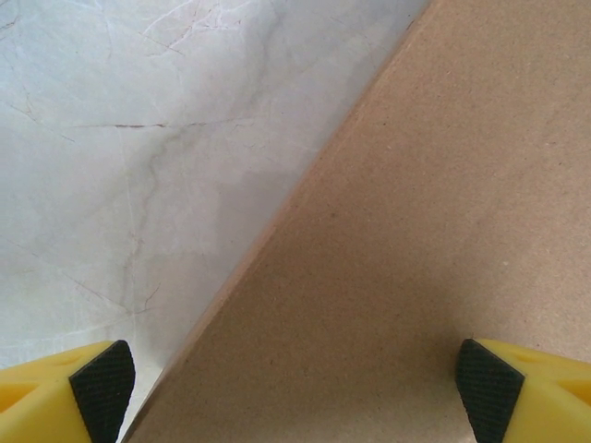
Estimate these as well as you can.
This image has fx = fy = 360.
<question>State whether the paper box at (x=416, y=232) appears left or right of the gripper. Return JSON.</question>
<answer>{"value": "right"}</answer>
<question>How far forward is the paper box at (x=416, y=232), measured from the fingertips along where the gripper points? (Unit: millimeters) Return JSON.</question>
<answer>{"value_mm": 9}</answer>
